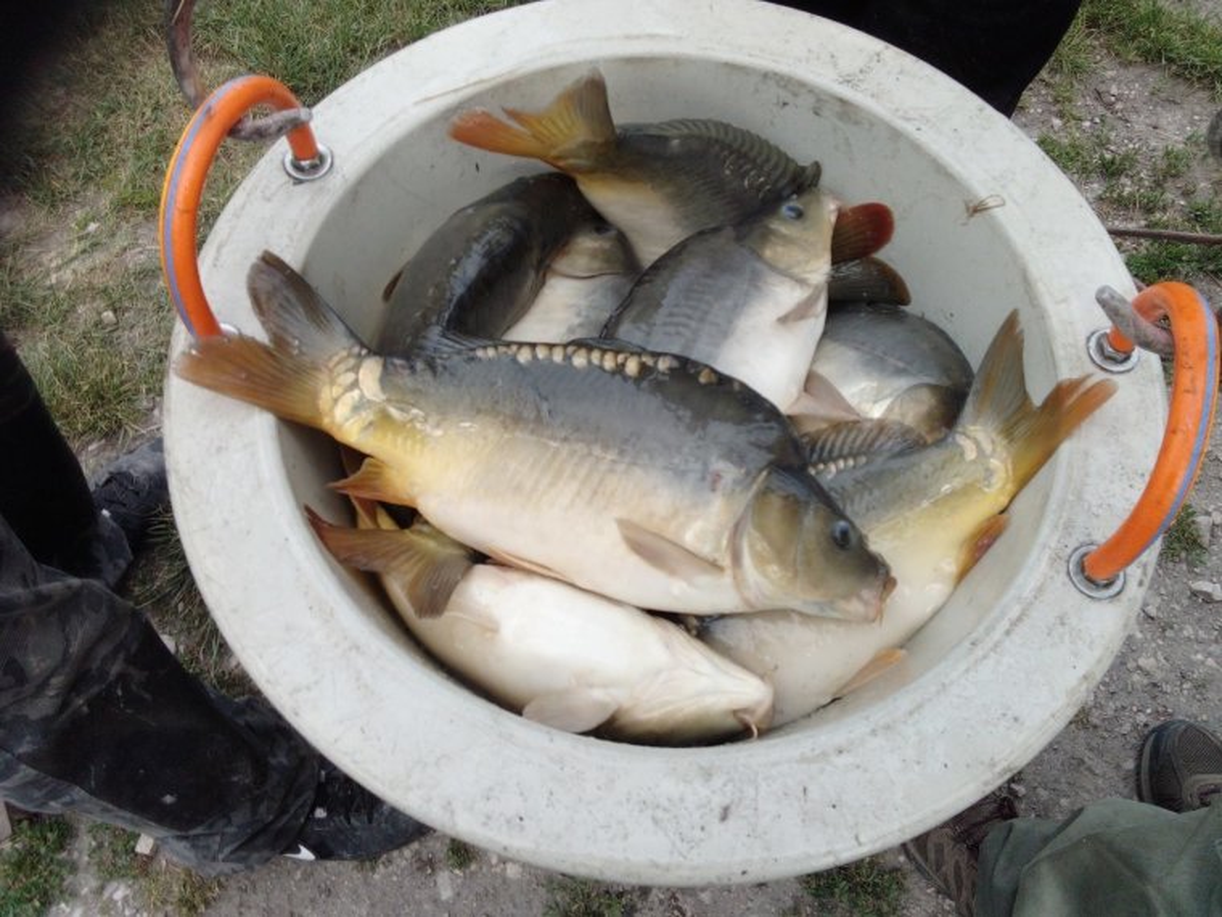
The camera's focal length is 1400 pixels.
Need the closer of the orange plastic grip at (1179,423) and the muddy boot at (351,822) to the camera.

the orange plastic grip

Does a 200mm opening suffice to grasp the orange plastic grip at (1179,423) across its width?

yes

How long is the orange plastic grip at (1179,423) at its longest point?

approx. 174mm

